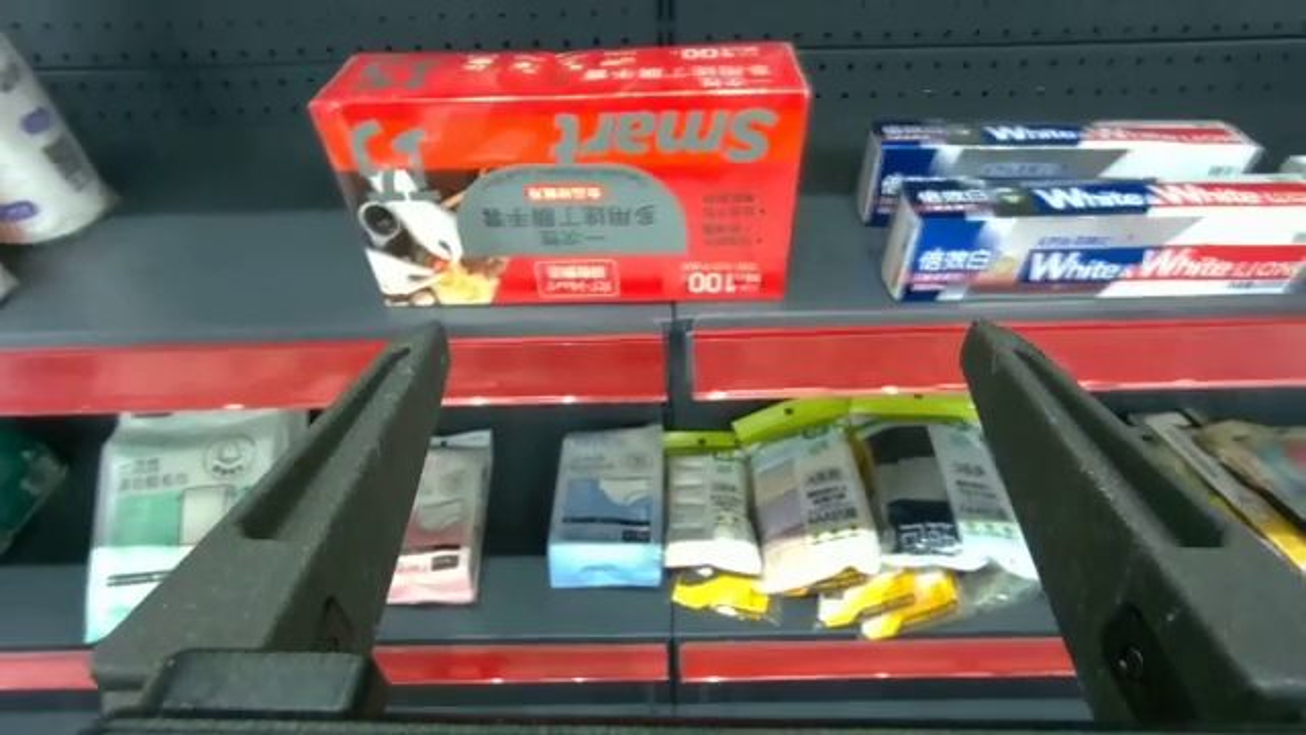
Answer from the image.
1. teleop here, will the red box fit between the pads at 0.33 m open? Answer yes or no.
yes
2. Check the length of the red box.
End to end, the red box spans about 0.234 m.
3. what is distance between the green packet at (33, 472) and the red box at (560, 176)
The segment joining the green packet at (33, 472) and the red box at (560, 176) has a length of 0.830 m.
